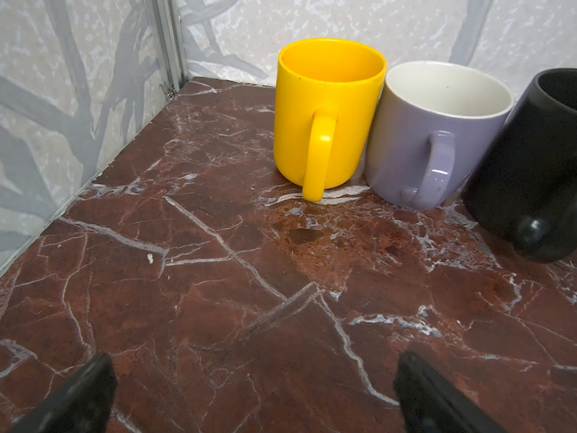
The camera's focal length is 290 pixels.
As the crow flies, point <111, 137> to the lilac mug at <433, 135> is 36 cm.
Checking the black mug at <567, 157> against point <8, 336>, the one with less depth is point <8, 336>.
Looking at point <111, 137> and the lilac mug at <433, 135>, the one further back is point <111, 137>.
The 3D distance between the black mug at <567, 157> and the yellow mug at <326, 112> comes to 15 cm.
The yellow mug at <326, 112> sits 20 cm from the camera.
